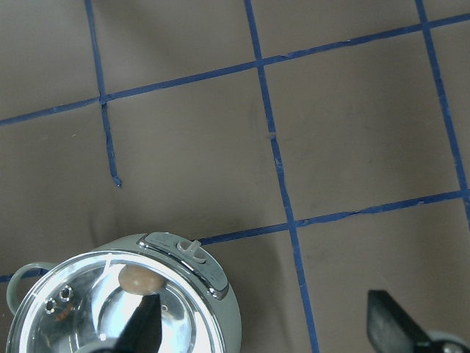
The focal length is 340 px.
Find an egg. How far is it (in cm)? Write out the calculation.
Pixel: (137, 279)
Opposite edges: (118, 274), (160, 288)
Size in the image = √((160 − 118)² + (288 − 274)²) = 44 px
Physical size ≈ 5.5 cm
Depth = focal length × physical size ÷ size in the image = 340 × 5.5 ÷ 44 = 42.5 cm
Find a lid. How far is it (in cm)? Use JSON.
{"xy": [78, 308], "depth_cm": 43.6}
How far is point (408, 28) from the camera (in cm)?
47.5
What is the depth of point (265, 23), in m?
0.496
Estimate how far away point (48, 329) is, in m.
0.394
